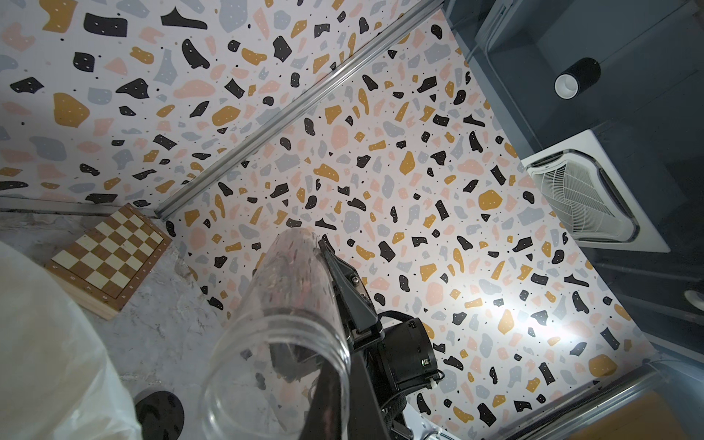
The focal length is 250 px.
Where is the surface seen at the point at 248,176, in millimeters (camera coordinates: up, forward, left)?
(139, 705, 283)

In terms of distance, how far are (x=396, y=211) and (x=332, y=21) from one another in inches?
17.16

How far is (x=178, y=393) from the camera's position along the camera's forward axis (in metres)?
0.467

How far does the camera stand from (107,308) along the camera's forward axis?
41.6cm

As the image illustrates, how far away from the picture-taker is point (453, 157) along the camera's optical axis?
68.7 cm

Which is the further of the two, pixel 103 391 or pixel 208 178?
pixel 208 178

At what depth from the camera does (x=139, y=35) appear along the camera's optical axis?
34.3 centimetres

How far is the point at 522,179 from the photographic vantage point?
0.681 m

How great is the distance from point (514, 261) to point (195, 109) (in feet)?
2.786

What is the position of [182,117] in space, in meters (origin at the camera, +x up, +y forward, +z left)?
(0.211, 0.498, 0.332)

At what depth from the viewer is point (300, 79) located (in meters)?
0.613

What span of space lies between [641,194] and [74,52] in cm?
278.5

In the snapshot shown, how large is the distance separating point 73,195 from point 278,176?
418 millimetres

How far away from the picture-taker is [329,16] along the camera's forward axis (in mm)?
503

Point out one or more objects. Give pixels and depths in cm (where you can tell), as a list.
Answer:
- tall jar [290,289]
- chessboard [110,259]: 46.2 cm

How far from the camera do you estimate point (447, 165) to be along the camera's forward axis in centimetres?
68.8

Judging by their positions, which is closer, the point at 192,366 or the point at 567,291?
the point at 192,366
